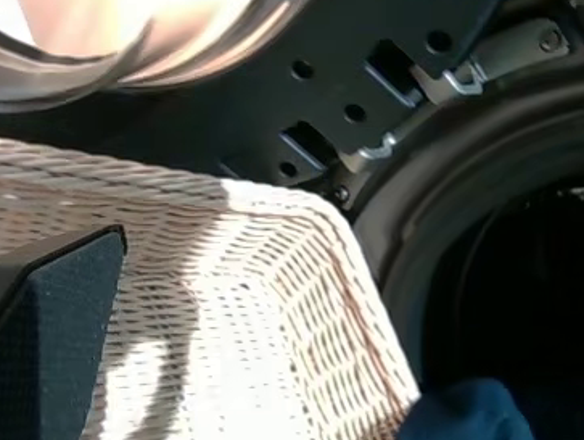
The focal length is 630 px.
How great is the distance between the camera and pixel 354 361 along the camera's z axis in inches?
13.81

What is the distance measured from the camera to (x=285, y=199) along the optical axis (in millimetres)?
331

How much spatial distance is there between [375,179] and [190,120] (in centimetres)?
10.2

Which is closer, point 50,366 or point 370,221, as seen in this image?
point 50,366

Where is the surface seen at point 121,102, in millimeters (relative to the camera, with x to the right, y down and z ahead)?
(-86, -59, 319)

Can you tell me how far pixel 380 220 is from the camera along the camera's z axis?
35.0 cm

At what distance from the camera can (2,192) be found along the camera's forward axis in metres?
0.237

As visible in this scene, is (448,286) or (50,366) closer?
(50,366)

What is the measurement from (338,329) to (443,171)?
10.7cm

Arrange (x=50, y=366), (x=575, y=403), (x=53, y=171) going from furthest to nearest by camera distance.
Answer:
(x=575, y=403)
(x=53, y=171)
(x=50, y=366)

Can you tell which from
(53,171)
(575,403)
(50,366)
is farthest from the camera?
(575,403)

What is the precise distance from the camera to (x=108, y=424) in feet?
0.903

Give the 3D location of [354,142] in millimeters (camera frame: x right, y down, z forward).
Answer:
(30, -37, 300)

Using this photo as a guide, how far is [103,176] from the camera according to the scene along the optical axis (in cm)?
25.7

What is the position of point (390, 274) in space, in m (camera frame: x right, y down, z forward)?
(0.056, 0.031, 0.357)

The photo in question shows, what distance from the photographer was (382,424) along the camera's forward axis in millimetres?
342

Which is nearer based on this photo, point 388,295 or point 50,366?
point 50,366

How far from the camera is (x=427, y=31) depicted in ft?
0.802

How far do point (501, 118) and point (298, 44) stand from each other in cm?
10.1

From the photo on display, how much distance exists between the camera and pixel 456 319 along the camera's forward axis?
14.76 inches

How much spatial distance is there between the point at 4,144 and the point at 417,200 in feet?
0.655

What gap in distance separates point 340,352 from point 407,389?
42mm

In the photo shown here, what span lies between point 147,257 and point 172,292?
2.6 cm
